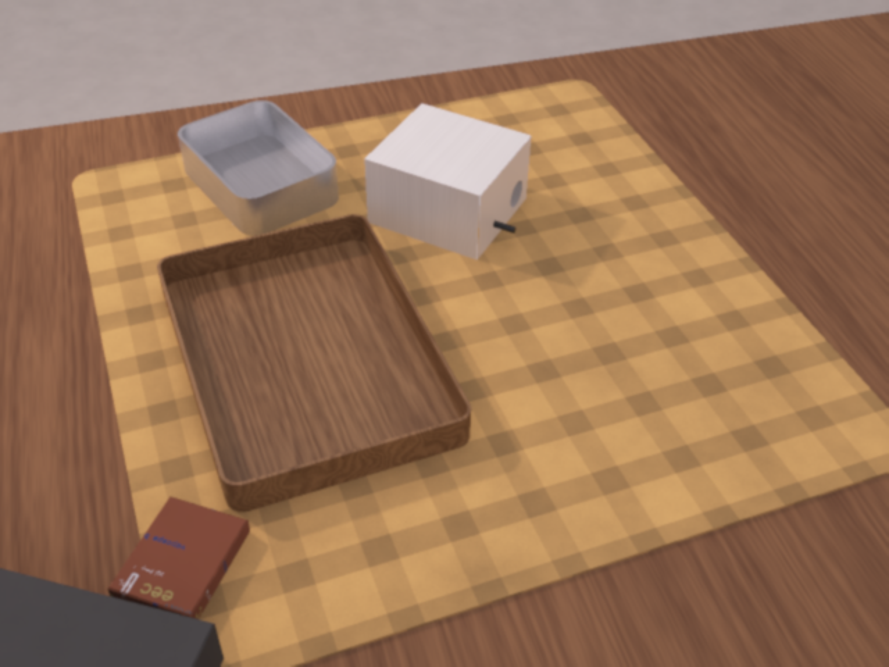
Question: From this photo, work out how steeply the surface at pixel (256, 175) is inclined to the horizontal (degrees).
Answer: 0°.

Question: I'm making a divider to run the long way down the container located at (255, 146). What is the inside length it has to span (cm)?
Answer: 9.5cm.

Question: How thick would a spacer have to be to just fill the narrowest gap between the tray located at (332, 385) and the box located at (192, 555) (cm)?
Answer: 0.8cm.

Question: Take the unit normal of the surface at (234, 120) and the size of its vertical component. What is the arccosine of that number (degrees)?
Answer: 90°.

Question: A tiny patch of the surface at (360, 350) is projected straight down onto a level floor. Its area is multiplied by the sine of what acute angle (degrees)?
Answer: 90°.

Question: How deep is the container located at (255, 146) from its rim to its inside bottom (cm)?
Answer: 2.7cm.

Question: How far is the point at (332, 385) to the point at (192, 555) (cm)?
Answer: 12.6cm.

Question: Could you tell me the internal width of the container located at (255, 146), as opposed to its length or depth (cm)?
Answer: 6.7cm.

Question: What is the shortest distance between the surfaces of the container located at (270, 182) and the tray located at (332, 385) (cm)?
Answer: 2.6cm.

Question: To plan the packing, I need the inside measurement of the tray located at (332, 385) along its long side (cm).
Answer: 17.7cm.

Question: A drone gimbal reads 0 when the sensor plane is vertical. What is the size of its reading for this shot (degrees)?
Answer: 44°.

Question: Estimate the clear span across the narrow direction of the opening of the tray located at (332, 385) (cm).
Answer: 12.4cm.

